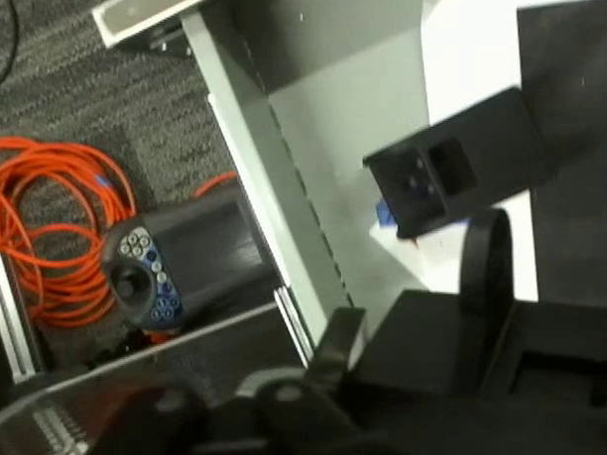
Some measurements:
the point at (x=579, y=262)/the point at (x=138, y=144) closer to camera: point at (x=579, y=262)
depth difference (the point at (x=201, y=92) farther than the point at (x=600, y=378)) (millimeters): 1014
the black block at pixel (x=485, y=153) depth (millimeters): 322
